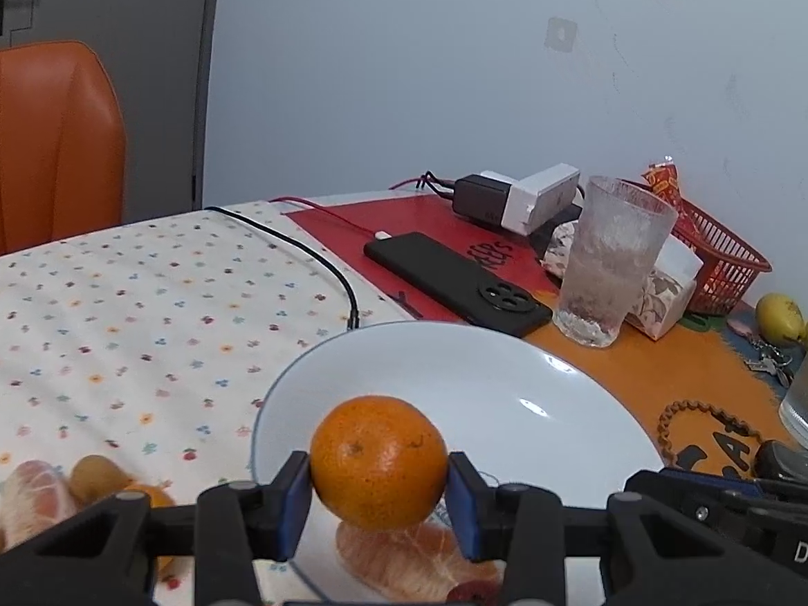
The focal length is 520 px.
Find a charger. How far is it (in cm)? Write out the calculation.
Location: (492, 199)
Endpoints: (514, 179), (520, 235)
Size in the image = √((520 − 514)² + (235 − 179)²) = 56 px
Real size ≈ 6.0 cm
Distance = focal length × real size / size in the image = 520 × 6.0 / 56 = 55.7 cm
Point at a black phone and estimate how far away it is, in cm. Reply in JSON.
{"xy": [454, 281], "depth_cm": 42.8}
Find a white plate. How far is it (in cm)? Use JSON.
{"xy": [527, 418], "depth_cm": 29.0}
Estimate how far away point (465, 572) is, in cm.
19.0
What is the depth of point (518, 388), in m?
0.299
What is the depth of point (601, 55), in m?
0.642
